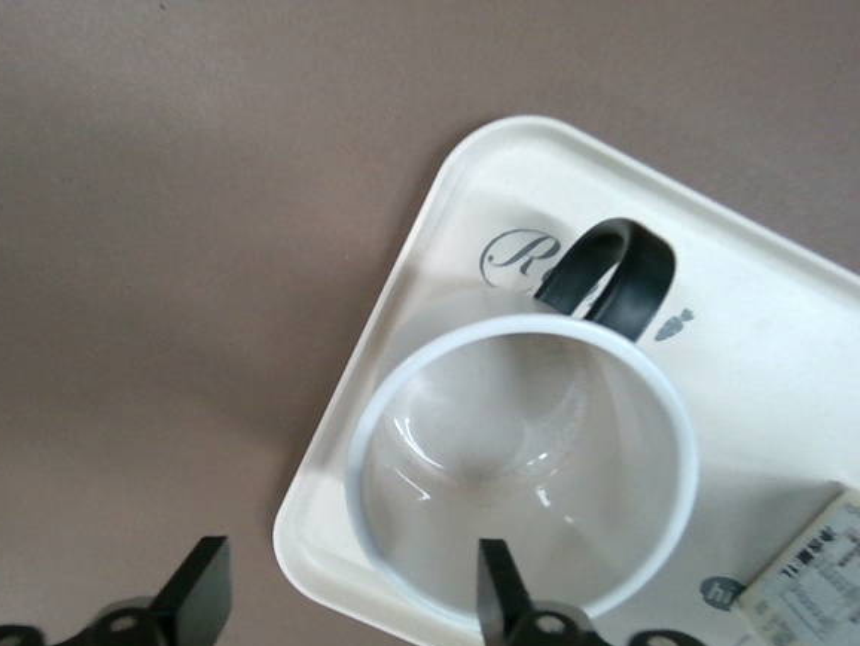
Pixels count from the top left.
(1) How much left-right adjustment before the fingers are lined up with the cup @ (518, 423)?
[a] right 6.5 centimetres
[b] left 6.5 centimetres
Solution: [a]
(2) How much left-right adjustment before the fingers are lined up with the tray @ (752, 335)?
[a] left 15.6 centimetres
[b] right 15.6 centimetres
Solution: [b]
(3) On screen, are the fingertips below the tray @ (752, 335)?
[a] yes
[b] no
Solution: [a]
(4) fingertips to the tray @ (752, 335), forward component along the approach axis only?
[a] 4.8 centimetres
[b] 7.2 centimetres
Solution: [b]
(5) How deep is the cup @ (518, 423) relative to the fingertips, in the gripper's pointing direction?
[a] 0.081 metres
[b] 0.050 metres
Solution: [a]
